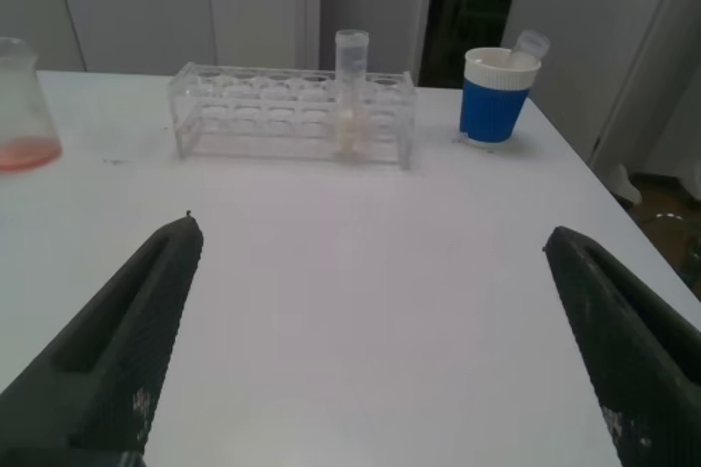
If the arm must grab whichever item is horizontally nearer the right edge of the image, which does it take, the cup or the white test tube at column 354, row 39?
a: the cup b: the white test tube
a: the cup
If the cup must end up exactly halfway across the photo, which way does it travel, right or left?
a: right b: left
b: left
